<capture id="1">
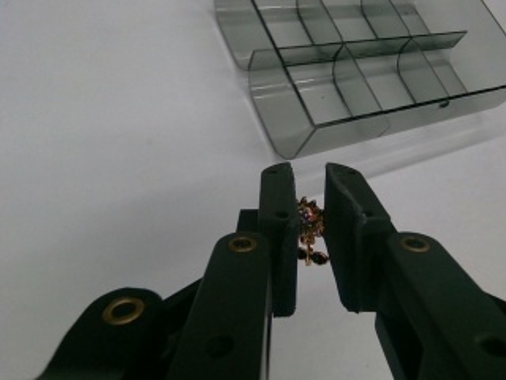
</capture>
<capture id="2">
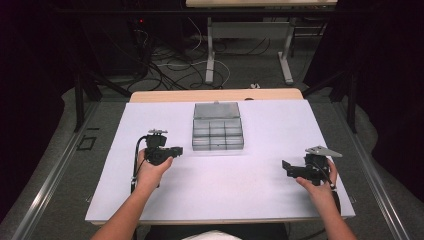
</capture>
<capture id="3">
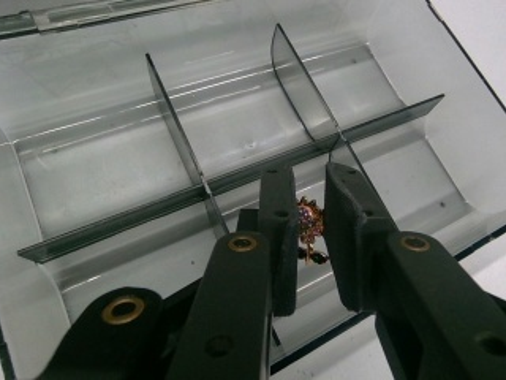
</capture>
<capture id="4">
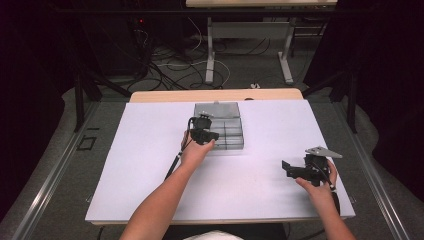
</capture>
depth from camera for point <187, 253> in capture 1 Maybe 16.3 centimetres.
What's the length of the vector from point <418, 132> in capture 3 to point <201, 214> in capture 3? I'd say 11.7 centimetres.
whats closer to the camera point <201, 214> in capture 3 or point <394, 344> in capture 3 Point <394, 344> in capture 3 is in front.
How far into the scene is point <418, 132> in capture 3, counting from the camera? The camera is 17.1 centimetres from point <418, 132> in capture 3.
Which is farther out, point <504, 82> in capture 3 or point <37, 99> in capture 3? Point <504, 82> in capture 3 is the more distant one.
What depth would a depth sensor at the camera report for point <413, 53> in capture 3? About 16.0 centimetres.
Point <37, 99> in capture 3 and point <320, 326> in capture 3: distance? The distance is about 14.2 centimetres.
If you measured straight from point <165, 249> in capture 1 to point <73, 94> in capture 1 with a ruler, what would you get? I get 9.2 centimetres.
